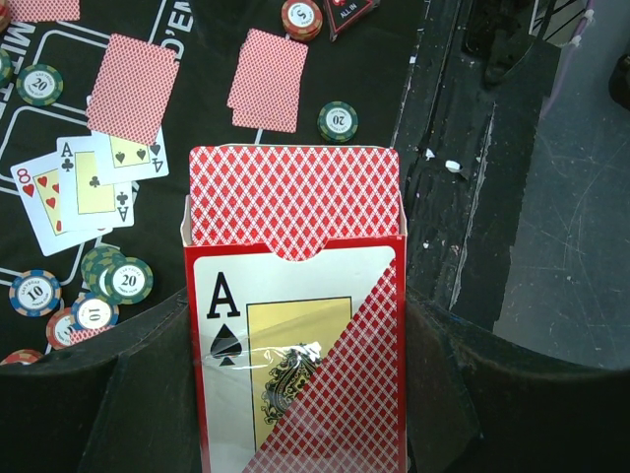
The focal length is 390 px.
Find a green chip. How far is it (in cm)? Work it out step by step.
Position in the image: (40, 81)
Endpoints: (24, 69), (55, 100)
Span in the image = √((55 - 24)² + (100 - 69)²) = 44 px
Actual span ≈ 4.0 cm
Depth = focal length · actual span / span in the image = 390 · 4.0 / 44 = 35.5 cm
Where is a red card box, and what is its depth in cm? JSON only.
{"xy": [342, 424], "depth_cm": 5.4}
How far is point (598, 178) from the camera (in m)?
0.43
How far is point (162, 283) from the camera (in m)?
0.35
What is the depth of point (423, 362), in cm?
9.9
